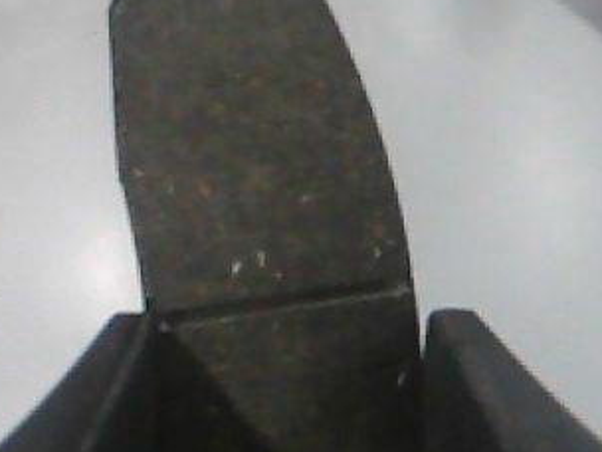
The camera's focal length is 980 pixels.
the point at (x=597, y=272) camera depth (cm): 172.4
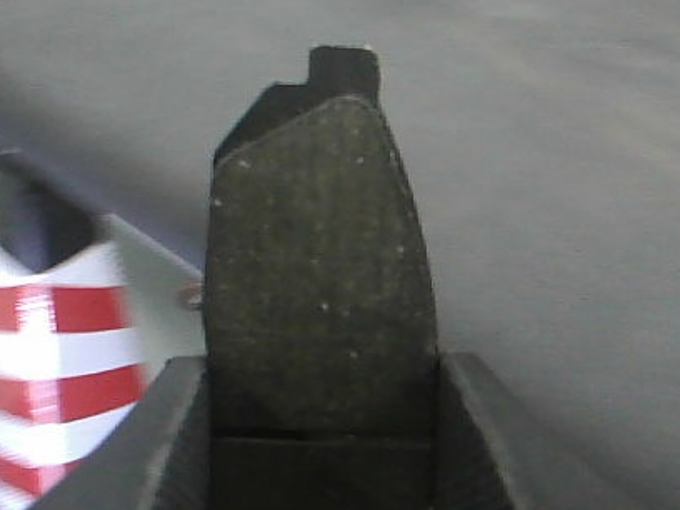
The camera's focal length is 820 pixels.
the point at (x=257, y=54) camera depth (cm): 73.3
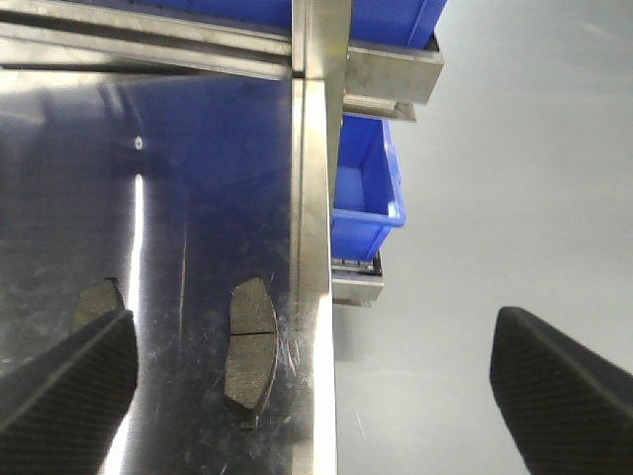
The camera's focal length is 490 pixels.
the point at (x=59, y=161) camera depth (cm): 47.1
